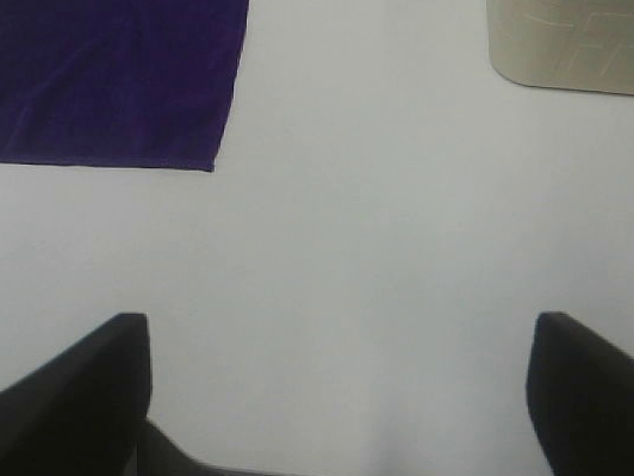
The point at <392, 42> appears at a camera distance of 45.8 cm.
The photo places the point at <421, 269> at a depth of 36.1 cm.
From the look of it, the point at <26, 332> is 36.0 cm from the camera.
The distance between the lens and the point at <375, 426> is 31.8 cm.
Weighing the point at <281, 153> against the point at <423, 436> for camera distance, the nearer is the point at <423, 436>.
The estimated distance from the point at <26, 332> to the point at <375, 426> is 20.8 cm.
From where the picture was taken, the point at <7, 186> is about 41.8 cm away.
